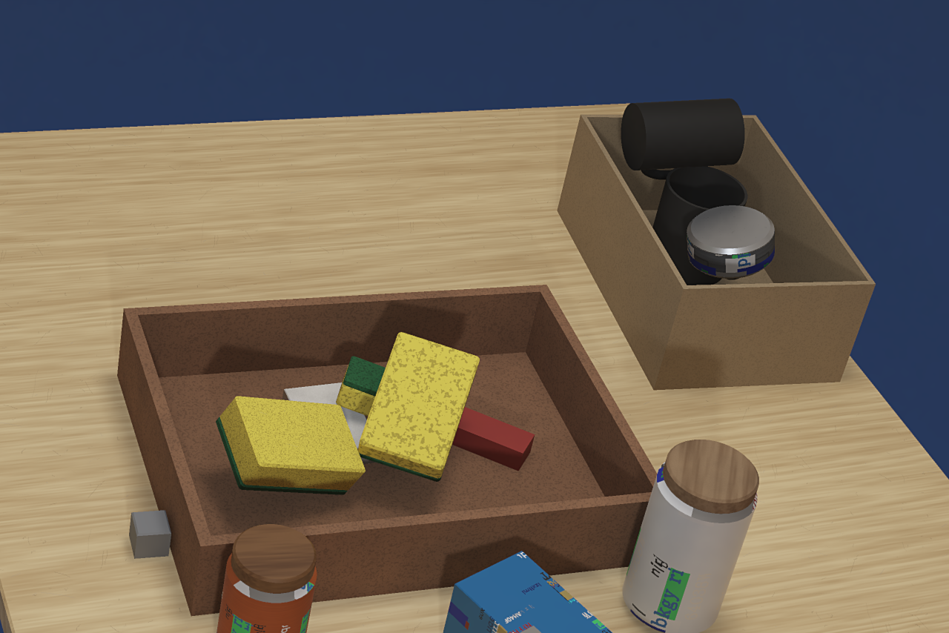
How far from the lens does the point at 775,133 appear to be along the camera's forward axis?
4307mm

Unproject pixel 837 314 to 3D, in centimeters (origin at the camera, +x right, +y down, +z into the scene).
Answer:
(34.6, -0.2, 193.3)

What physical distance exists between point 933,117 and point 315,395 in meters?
2.984

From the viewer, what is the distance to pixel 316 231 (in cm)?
203.8

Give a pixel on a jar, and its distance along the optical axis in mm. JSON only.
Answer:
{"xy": [268, 582], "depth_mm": 1487}

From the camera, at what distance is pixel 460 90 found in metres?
4.211

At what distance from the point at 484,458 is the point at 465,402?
0.299 ft

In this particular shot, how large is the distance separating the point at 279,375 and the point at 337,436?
0.157 meters

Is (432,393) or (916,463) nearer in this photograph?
(432,393)

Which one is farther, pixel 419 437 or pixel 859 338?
pixel 859 338

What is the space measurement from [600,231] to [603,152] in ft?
0.262

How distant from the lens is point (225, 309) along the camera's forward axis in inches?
70.17

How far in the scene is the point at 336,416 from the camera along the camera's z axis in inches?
67.61

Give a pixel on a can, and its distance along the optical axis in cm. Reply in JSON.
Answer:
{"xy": [730, 242], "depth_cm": 195.4}

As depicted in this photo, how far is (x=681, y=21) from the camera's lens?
4.647 m

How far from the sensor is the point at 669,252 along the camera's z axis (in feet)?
6.760

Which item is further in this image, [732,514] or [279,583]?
[732,514]

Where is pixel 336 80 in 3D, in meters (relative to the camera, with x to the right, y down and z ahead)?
(-0.282, -0.484, 4.154)

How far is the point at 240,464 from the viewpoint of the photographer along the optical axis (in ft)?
5.400
